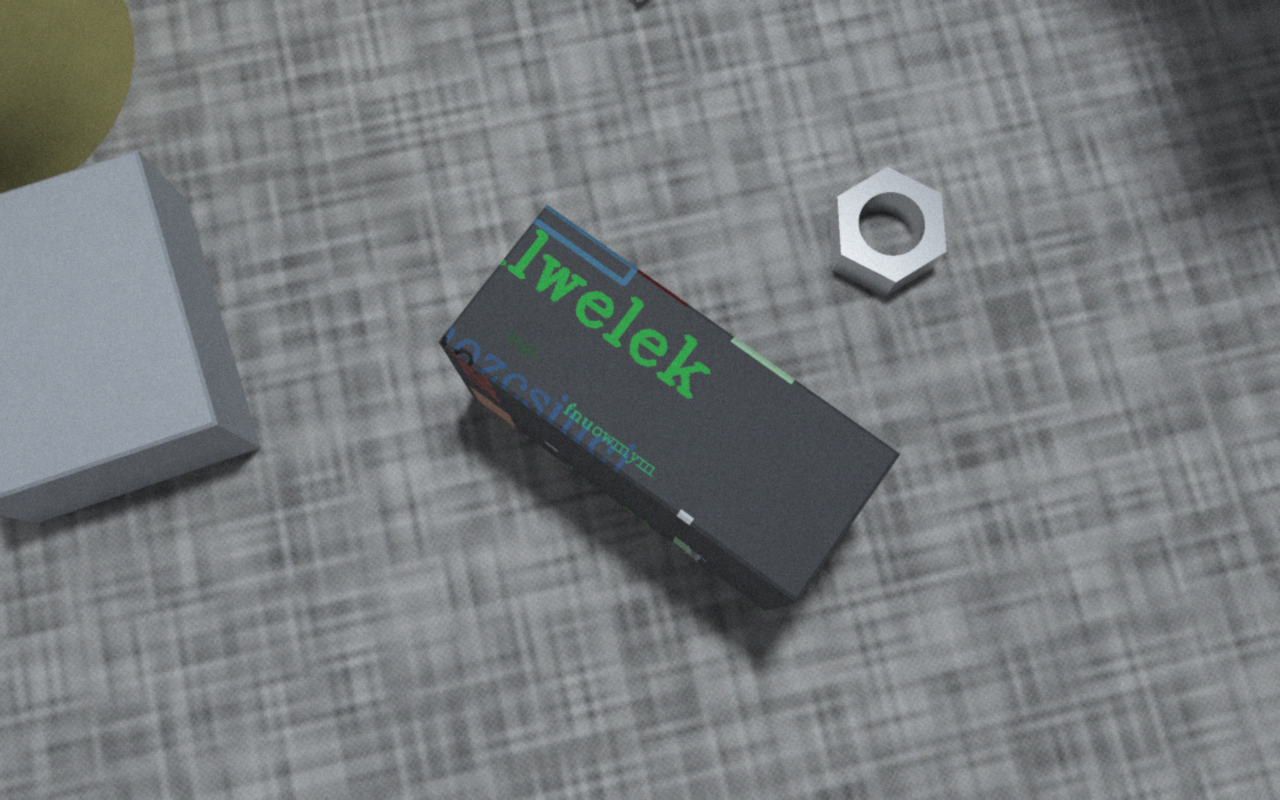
Which would the camera see as farther away: the box at pixel x=665, y=411 or point x=613, y=66? Return JSON.
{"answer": "point x=613, y=66"}
Which would the camera see as farther away: the nut at pixel x=897, y=202 or point x=779, y=379? Return JSON.
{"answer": "nut at pixel x=897, y=202"}
Which would the camera see as farther away: point x=776, y=393 or point x=623, y=250? Return JSON.
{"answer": "point x=623, y=250"}
point x=203, y=266 further than 0.18 meters from cam
Return JSON.
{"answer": true}
Give the depth of point x=371, y=389 relative to the camera. I need it in m. Return JSON.
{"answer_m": 0.307}
Tell me the distance between the box at pixel x=665, y=411 and the nut at pixel x=897, y=202. I need it in m. Return JSON.
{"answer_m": 0.100}
